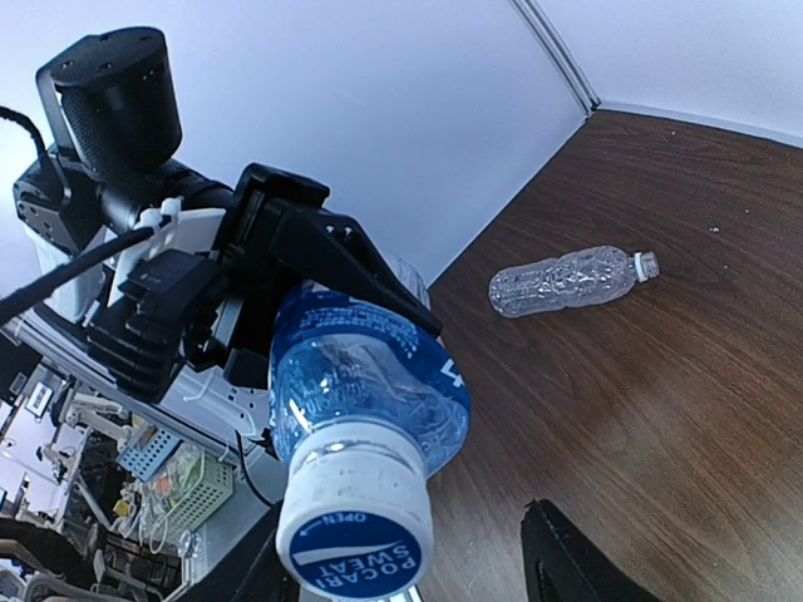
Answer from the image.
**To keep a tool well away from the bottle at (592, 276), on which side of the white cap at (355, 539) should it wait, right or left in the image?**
Left.

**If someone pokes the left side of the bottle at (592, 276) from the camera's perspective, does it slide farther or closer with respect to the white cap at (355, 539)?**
Farther.

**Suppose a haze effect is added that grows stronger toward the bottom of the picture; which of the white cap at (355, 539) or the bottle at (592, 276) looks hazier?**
The white cap.

